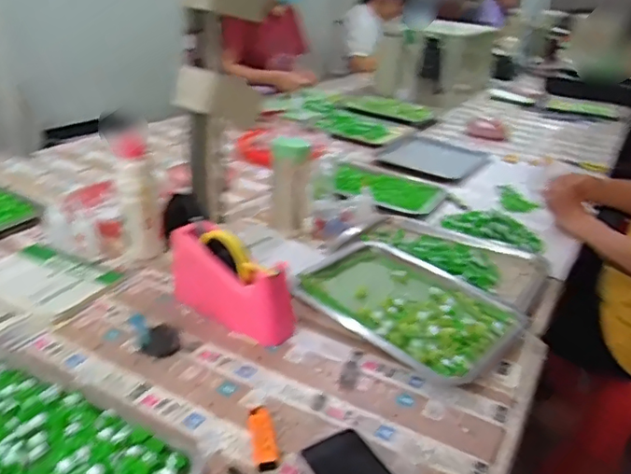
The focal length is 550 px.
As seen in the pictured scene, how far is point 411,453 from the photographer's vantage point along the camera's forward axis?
597 millimetres

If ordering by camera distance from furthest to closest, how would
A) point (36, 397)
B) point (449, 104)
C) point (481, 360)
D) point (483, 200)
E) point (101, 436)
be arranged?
point (449, 104) > point (483, 200) > point (481, 360) > point (36, 397) > point (101, 436)

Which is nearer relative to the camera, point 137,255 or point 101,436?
point 101,436

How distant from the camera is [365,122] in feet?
6.613

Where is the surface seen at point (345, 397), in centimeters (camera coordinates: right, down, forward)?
(3.7, 19.3, 66.9)

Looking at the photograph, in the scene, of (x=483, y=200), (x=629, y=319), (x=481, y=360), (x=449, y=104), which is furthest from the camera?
(x=449, y=104)

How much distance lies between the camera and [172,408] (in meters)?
0.647

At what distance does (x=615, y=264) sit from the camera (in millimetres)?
1090

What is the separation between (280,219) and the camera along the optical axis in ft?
3.641

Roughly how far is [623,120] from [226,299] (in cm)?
215.8

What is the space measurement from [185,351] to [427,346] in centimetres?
32.0

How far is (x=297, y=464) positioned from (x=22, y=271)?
0.575 metres

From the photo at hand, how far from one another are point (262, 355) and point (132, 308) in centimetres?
22.3

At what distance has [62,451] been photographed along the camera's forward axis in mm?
560

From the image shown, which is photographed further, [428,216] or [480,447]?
[428,216]

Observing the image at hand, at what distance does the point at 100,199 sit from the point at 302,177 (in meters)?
0.428

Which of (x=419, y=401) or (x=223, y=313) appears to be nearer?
(x=419, y=401)

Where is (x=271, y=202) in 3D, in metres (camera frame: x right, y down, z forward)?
(-0.089, -0.068, 1.117)

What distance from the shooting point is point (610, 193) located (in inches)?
52.49

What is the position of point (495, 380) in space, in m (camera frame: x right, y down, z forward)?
(0.234, 0.186, 0.713)

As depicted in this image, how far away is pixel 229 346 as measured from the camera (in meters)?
0.753

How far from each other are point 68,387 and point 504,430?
0.511m

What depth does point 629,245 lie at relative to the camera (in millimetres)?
1054
